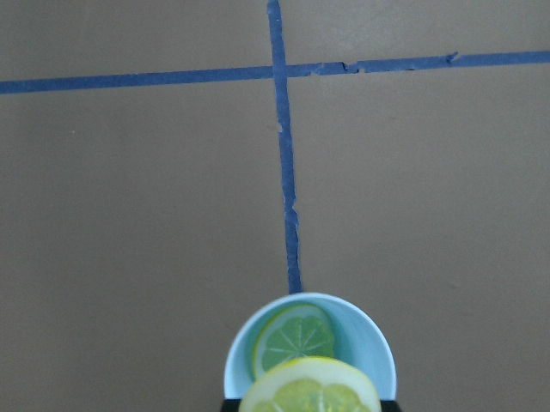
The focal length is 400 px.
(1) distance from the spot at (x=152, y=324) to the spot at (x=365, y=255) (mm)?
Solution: 150mm
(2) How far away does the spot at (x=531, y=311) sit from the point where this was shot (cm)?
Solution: 26.8cm
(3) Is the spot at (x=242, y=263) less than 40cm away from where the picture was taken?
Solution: yes
